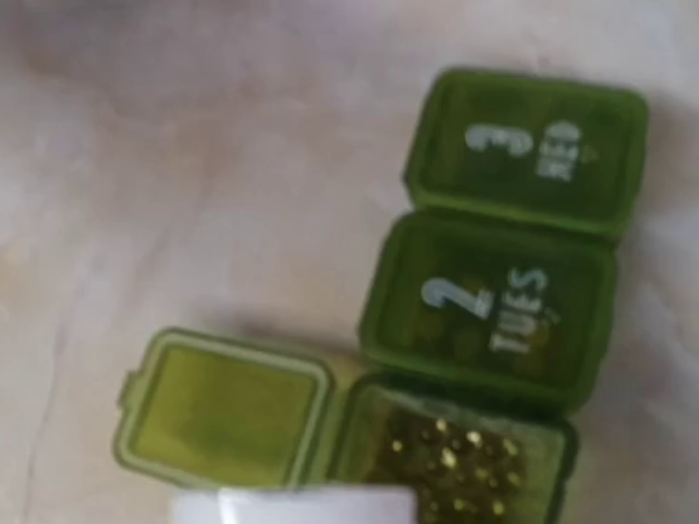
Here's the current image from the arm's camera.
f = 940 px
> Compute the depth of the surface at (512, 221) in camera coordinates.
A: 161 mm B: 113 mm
A
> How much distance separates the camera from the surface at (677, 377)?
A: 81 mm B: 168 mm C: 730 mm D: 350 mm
B
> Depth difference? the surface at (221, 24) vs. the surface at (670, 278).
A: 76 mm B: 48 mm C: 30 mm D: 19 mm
B
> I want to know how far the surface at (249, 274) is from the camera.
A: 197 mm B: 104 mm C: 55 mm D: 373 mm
A
